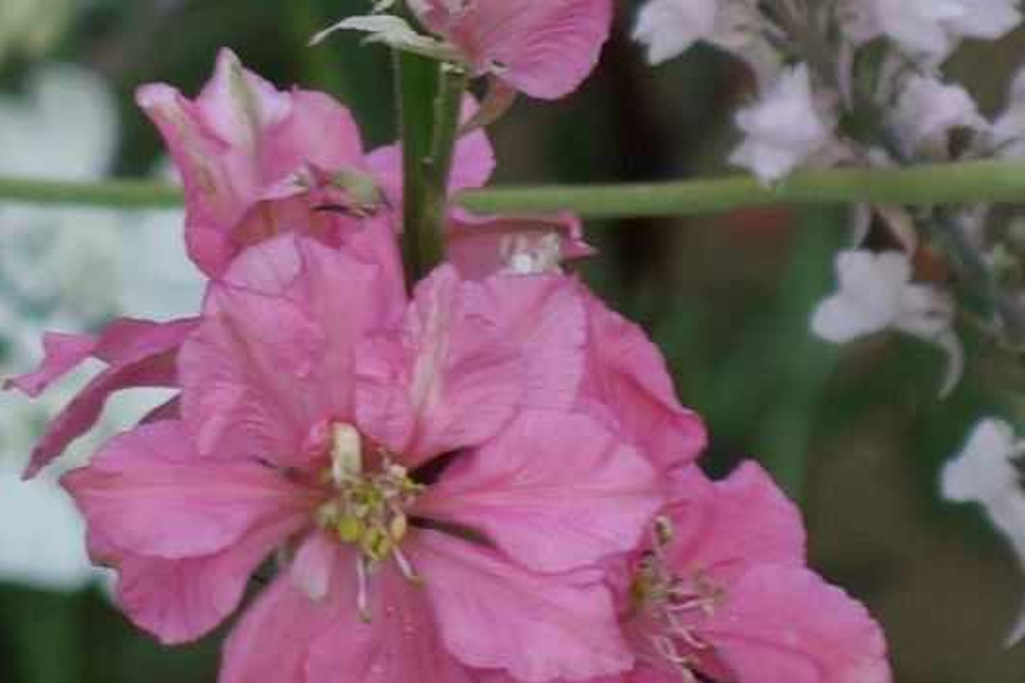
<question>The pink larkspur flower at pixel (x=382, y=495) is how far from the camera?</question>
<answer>27.9 cm</answer>
